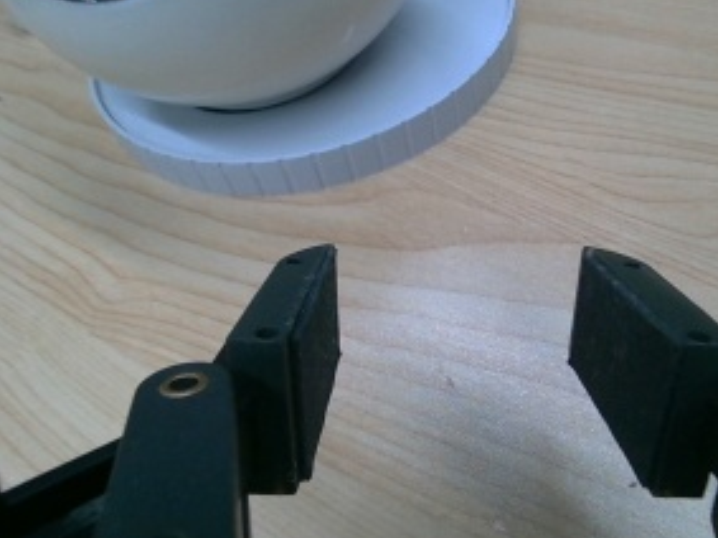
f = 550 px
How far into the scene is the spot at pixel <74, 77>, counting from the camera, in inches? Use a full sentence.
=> The spot at pixel <74, 77> lies at roughly 9.8 inches from the camera.
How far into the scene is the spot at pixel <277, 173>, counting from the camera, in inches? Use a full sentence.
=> The spot at pixel <277, 173> lies at roughly 7.0 inches from the camera.
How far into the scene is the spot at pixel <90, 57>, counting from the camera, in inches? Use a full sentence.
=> The spot at pixel <90, 57> lies at roughly 6.0 inches from the camera.
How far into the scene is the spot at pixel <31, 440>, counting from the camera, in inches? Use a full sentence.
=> The spot at pixel <31, 440> lies at roughly 6.0 inches from the camera.
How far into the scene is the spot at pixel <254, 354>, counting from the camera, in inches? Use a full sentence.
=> The spot at pixel <254, 354> lies at roughly 3.0 inches from the camera.
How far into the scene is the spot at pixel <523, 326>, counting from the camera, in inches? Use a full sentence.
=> The spot at pixel <523, 326> lies at roughly 5.5 inches from the camera.
